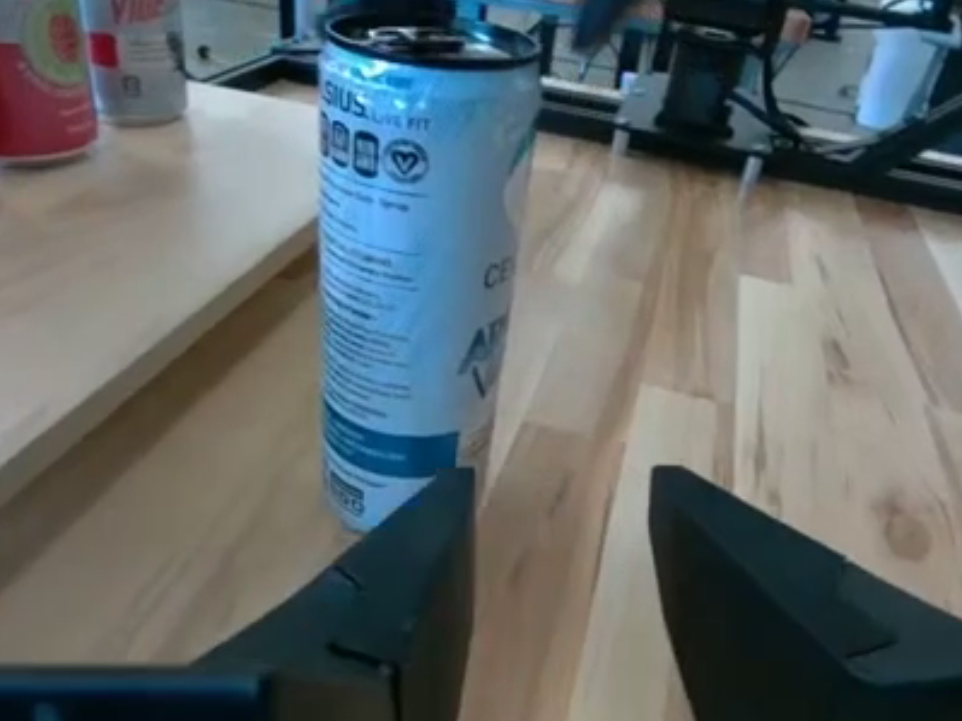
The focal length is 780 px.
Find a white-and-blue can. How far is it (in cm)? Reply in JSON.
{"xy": [418, 266], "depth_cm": 20.1}
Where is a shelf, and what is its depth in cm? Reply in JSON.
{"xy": [10, 312], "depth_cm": 26.8}
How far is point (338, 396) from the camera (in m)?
0.23
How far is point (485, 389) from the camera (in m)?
0.23
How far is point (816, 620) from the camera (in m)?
0.06
